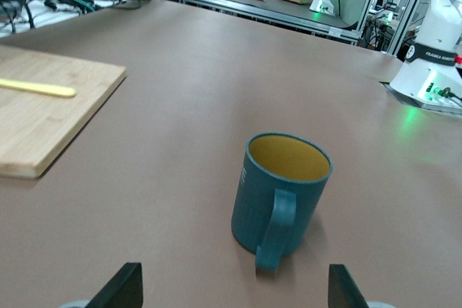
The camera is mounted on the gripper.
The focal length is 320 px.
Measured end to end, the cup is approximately 0.118 metres.
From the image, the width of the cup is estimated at 0.071 metres.
